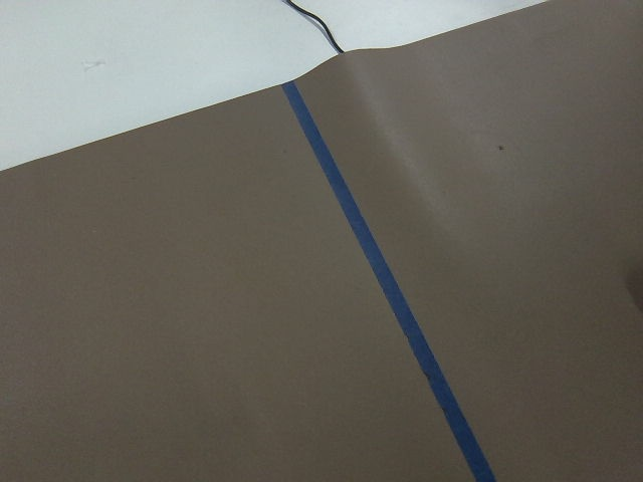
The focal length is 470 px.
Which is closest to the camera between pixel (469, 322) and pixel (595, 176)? pixel (469, 322)
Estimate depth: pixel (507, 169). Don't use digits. three hundred thirty millimetres
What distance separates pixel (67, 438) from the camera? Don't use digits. two hundred fifty-eight millimetres
